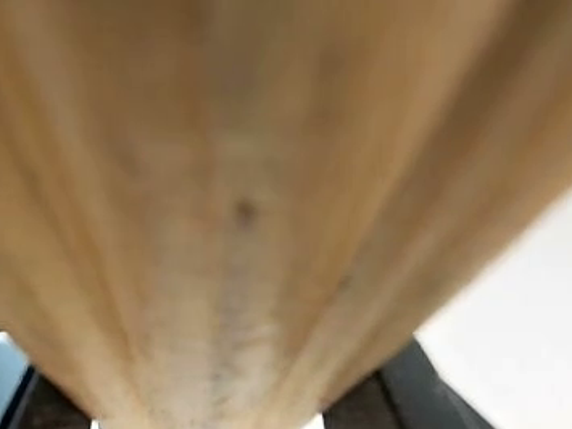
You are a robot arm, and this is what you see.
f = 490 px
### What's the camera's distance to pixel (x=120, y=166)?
Roughly 0.041 m.

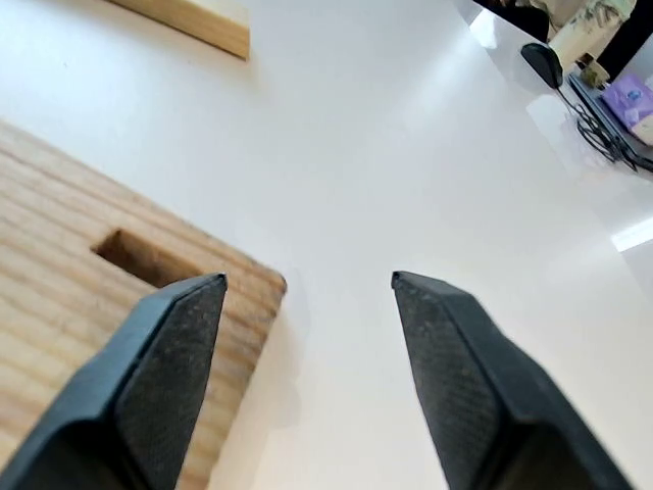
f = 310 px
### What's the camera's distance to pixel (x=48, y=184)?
Roughly 0.109 m.

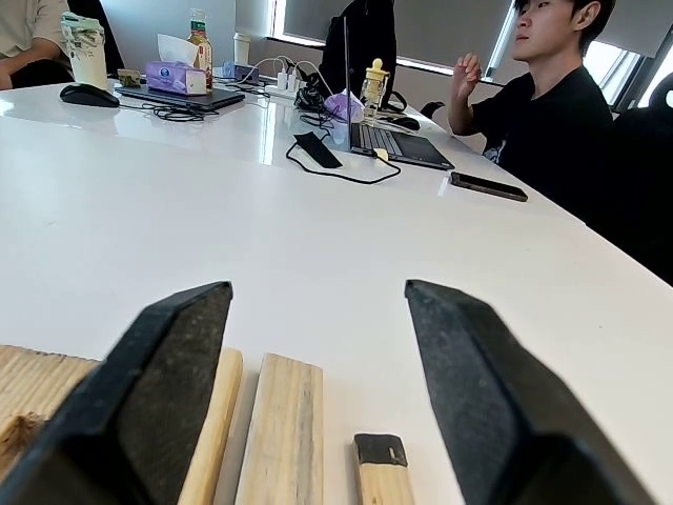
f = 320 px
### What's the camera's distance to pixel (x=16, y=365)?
Roughly 0.139 m.

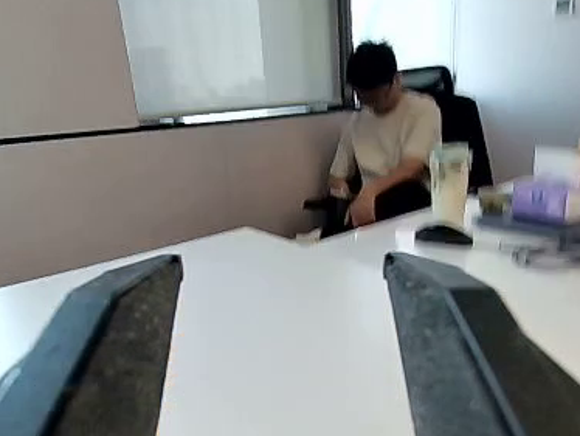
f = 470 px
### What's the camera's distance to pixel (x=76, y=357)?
Roughly 0.063 m.

